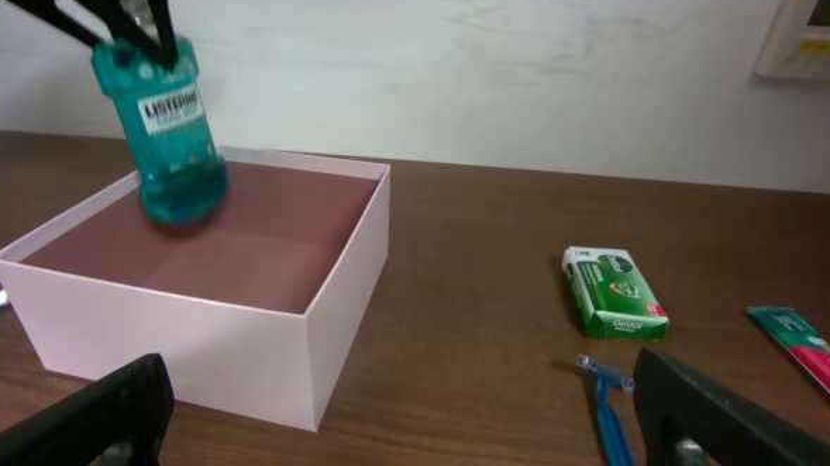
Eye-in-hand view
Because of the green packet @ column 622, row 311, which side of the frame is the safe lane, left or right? Left
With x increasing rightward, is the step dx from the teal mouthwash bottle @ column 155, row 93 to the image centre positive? Yes
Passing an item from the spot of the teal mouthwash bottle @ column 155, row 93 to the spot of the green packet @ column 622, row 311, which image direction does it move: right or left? Right
